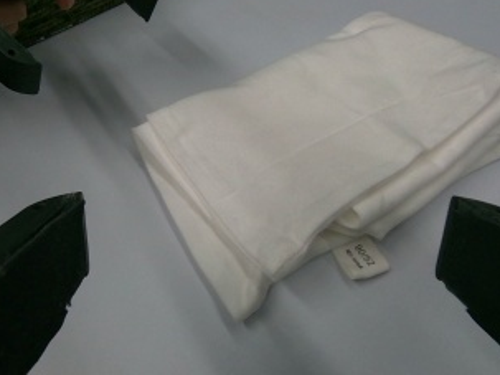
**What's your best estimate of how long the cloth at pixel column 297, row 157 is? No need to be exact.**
About 20 centimetres.

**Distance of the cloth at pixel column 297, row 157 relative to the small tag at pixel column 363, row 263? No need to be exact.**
About 6 centimetres.

